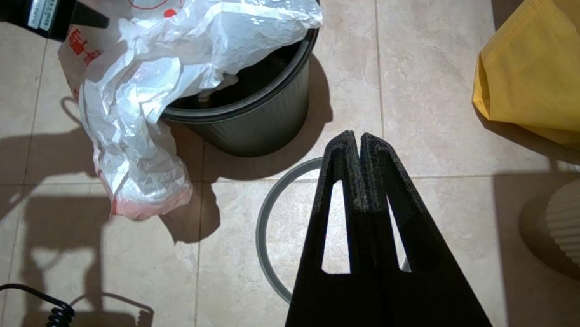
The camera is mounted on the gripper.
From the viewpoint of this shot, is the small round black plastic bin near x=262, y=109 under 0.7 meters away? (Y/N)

Y

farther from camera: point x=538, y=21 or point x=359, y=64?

point x=359, y=64

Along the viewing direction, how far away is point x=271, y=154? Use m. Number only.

0.694

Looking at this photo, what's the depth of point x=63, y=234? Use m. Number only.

0.703

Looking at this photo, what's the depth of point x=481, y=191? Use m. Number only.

0.643

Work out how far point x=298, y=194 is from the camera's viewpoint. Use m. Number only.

0.674

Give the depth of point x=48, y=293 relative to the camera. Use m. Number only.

0.684

